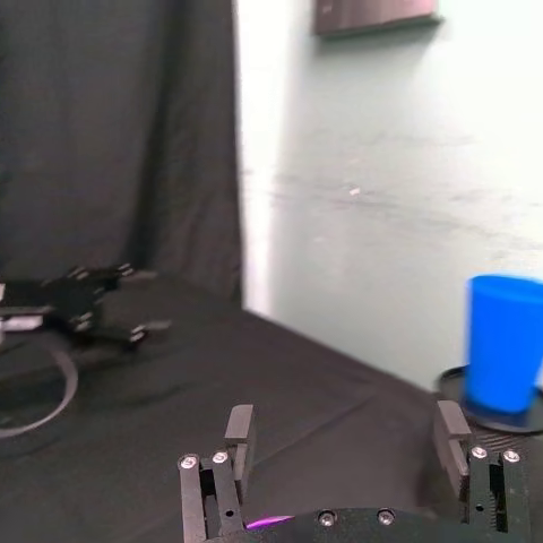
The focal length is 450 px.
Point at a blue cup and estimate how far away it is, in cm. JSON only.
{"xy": [515, 311], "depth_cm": 27.1}
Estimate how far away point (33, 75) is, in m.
0.722
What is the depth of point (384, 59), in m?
0.810
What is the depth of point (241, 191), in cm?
102.2
